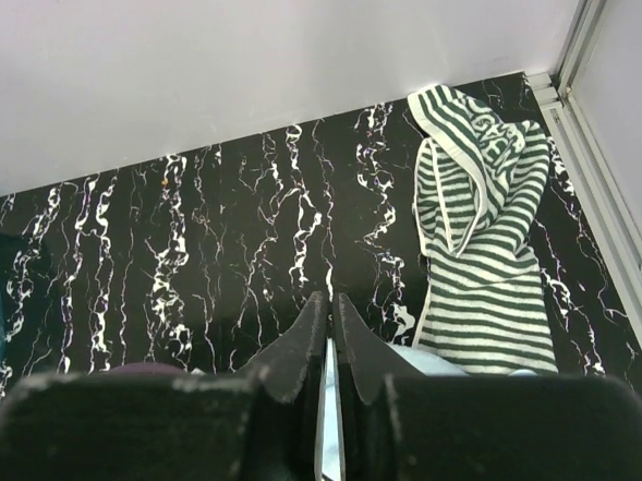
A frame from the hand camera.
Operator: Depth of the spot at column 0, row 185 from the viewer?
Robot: 0.780 m
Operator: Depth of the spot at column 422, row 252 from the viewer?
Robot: 0.548 m
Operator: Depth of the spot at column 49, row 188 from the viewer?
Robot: 0.787 m
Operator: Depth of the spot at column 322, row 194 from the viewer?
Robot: 0.648 m
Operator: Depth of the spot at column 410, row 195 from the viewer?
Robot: 0.614 m
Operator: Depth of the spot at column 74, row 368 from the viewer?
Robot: 0.626 m
